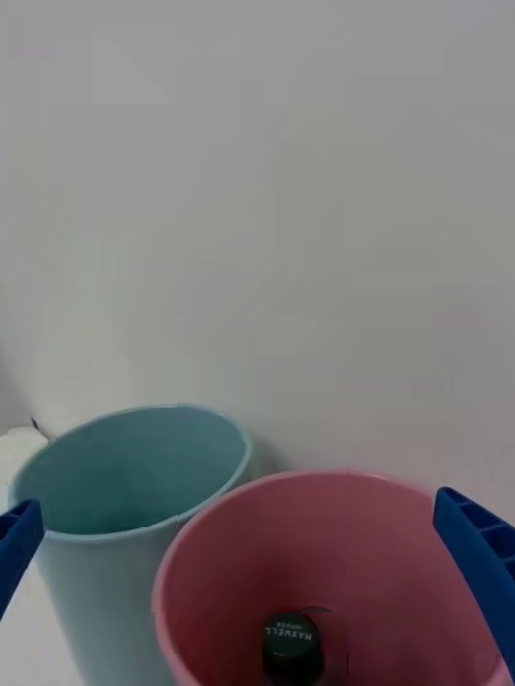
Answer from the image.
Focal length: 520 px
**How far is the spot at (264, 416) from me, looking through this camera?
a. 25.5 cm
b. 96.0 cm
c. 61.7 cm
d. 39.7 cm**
d

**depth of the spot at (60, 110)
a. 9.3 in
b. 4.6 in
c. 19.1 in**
c

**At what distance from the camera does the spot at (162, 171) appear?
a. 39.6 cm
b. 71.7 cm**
a

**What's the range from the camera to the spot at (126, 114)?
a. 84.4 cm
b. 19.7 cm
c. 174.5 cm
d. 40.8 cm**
d

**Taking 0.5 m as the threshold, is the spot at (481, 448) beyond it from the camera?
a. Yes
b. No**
b

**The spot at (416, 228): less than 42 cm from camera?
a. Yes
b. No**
a

